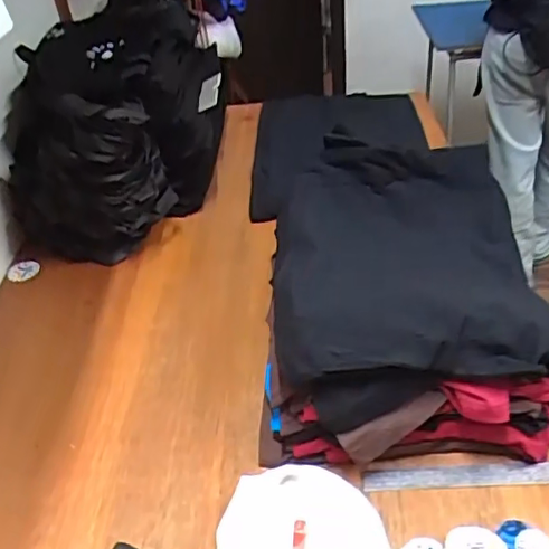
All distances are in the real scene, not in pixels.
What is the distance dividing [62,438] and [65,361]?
0.440ft

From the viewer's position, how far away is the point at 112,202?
42.94 inches

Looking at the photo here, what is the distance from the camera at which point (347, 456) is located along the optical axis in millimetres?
778

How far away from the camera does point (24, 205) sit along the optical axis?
3.786 ft

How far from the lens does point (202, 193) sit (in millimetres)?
1275

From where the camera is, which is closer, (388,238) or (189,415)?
(189,415)

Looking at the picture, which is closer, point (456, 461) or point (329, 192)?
point (456, 461)

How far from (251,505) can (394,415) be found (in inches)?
7.79

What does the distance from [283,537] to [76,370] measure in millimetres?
415

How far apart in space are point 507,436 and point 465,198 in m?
0.422

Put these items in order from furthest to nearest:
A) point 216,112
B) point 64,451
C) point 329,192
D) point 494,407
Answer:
1. point 216,112
2. point 329,192
3. point 64,451
4. point 494,407

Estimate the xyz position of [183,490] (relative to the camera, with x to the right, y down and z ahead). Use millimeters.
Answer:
(-112, 265, 795)

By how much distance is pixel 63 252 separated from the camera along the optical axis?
117.3cm

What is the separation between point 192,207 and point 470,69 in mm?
1224

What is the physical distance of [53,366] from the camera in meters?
0.970

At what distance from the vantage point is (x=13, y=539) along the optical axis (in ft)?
2.532

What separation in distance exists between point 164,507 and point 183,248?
1.679 ft

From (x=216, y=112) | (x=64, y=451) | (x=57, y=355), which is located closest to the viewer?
(x=64, y=451)

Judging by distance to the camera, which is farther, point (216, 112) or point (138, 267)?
point (216, 112)

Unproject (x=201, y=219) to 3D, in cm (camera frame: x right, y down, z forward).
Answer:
(-14.3, -10.8, 126.5)

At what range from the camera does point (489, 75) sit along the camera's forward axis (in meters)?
1.942

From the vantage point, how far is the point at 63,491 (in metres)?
0.817

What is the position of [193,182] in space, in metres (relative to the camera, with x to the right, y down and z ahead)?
(-0.157, -0.178, 1.251)
